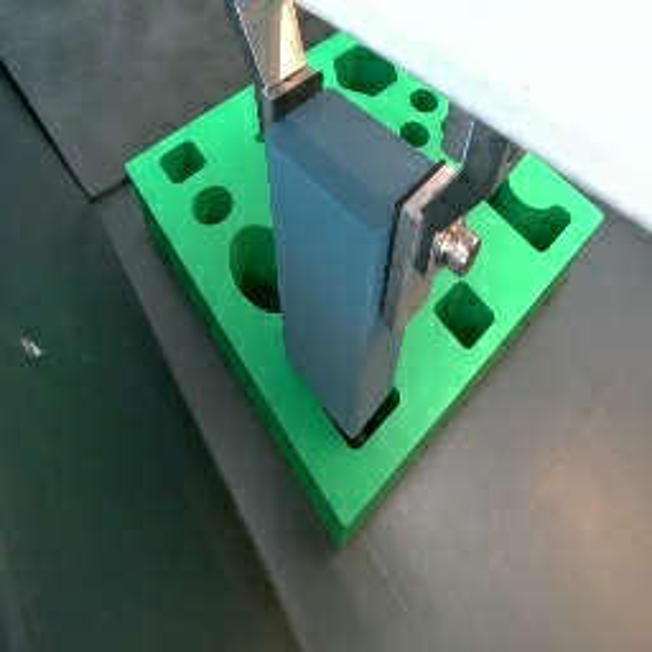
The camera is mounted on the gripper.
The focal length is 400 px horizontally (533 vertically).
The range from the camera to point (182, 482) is 19.2 centimeters.
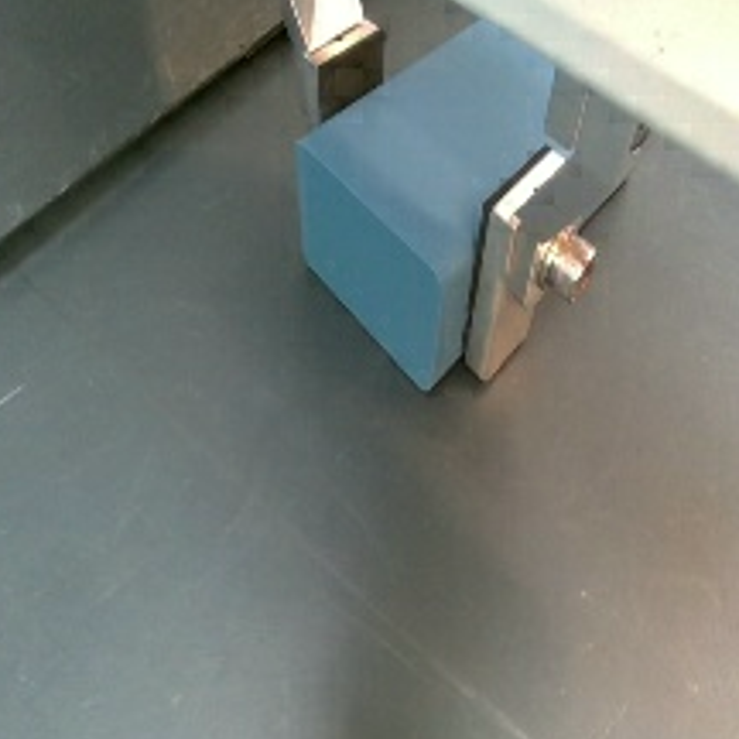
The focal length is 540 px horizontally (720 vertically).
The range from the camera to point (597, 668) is 10.7 centimeters.
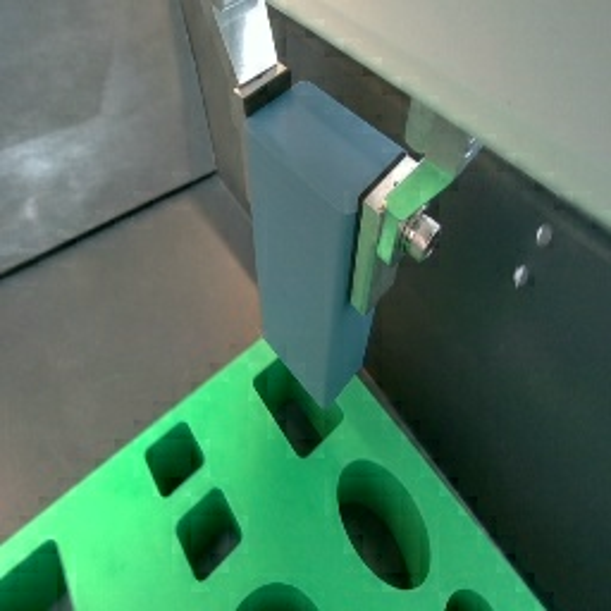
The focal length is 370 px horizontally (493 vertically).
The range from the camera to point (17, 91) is 35.9 centimeters.
